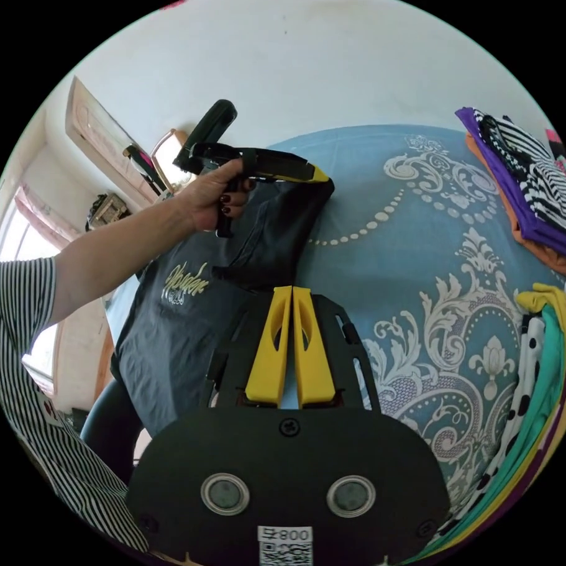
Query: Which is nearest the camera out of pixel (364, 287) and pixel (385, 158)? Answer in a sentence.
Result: Looking at pixel (364, 287) and pixel (385, 158), the camera sits closer to pixel (364, 287).
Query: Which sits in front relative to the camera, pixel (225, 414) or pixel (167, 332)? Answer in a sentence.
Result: Pixel (225, 414) and pixel (167, 332) differ in depth, and the closer of them is pixel (225, 414).
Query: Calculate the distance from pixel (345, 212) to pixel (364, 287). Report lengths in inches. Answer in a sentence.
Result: The distance separating pixel (345, 212) and pixel (364, 287) is roughly 5.9 inches.
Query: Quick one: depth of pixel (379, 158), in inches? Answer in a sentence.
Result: The depth of pixel (379, 158) is 12.5 inches.
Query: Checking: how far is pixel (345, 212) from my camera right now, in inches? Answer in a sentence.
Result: Looking through the camera, pixel (345, 212) is about 11.1 inches away.
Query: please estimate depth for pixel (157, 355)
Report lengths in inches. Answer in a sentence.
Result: Pixel (157, 355) lies at roughly 12.5 inches from the camera.
